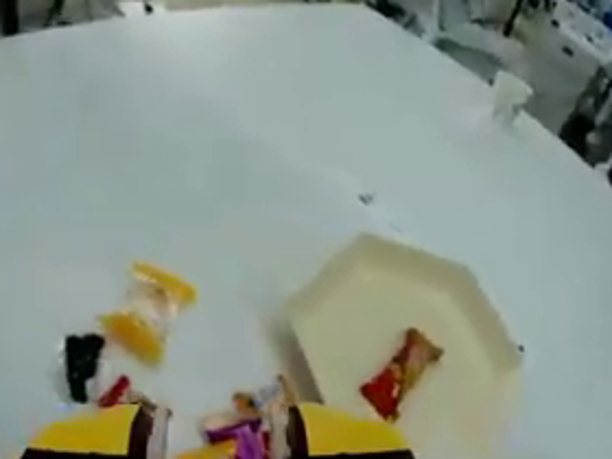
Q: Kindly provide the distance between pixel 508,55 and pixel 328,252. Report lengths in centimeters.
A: 187.9 centimeters
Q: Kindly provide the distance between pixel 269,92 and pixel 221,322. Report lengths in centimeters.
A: 36.0 centimeters
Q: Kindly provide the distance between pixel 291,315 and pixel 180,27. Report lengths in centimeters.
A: 55.4 centimeters
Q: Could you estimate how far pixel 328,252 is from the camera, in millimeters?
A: 430 millimeters
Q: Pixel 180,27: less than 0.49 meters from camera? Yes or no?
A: no
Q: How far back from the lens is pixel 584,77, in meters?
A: 2.102 meters
